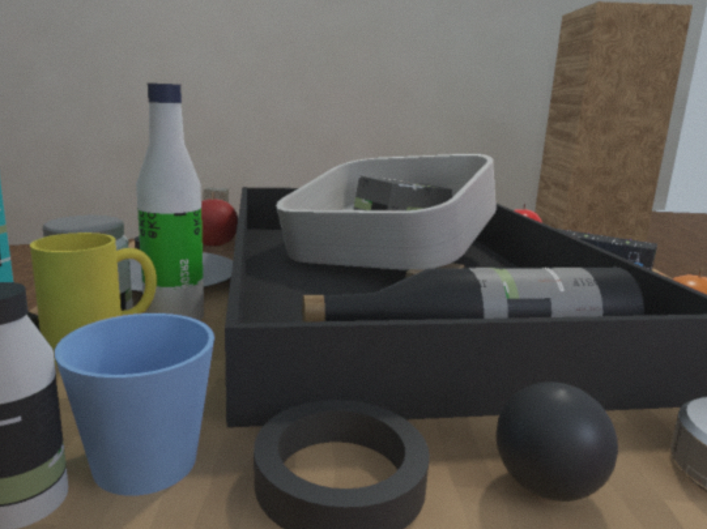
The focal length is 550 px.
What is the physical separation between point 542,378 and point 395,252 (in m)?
0.275

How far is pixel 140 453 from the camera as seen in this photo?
11.82 inches

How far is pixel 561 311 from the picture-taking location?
1.602 ft

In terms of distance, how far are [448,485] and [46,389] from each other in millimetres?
235

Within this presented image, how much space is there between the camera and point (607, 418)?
0.316 meters

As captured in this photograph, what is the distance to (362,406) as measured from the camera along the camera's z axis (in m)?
0.373

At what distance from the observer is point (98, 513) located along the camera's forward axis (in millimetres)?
297

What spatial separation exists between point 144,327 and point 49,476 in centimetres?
10.1

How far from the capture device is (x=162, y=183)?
49.9 cm

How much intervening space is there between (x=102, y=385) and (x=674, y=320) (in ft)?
1.292

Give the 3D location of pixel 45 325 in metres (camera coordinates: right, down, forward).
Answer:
(-0.255, 0.051, 0.446)

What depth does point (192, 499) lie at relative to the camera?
0.312m

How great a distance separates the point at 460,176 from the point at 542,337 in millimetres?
468

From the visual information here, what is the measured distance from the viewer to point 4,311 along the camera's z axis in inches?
10.31

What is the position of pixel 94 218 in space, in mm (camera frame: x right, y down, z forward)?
(-260, -46, 543)

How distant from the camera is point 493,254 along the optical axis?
33.78 inches

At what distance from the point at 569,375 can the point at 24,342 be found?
36.0cm

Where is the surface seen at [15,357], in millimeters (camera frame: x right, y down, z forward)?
(-167, 46, 265)
